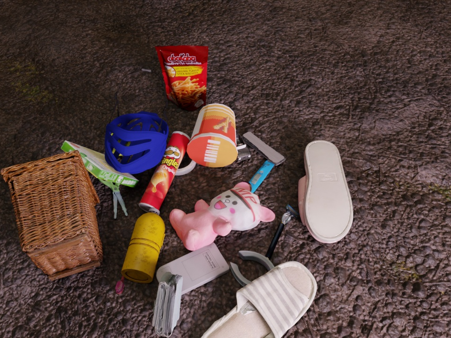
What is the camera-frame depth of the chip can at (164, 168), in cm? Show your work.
Edges: (182, 131), (147, 212)
Real span parallel to the image plane ≈ 21.5 cm
Span in pixels = √((182 − 147)² + (212 − 131)²) = 88 px
Focal length ≈ 430 px
Depth = focal length × real span ÷ span in pixels = 430 × 21.5 ÷ 88 = 105.1 cm
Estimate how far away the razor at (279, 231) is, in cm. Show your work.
Edges: (292, 207), (269, 259)
Real span parallel to the image plane ≈ 12.8 cm
Span in pixels = √((292 − 269)² + (259 − 207)²) = 57 px
Depth = focal length × real span ÷ span in pixels = 430 × 12.8 ÷ 57 = 96.6 cm
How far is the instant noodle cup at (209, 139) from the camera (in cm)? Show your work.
Edges: (211, 103), (211, 167)
Real span parallel to the image plane ≈ 16.2 cm
Span in pixels = 167 − 103 = 64 px
Depth = focal length × real span ÷ span in pixels = 430 × 16.2 ÷ 64 = 108.8 cm
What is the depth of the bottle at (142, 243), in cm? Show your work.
Edges: (154, 213), (135, 282)
Real span parallel to the image plane ≈ 15.8 cm
Span in pixels = √((154 − 135)² + (282 − 213)²) = 72 px
Depth = focal length × real span ÷ span in pixels = 430 × 15.8 ÷ 72 = 94.4 cm
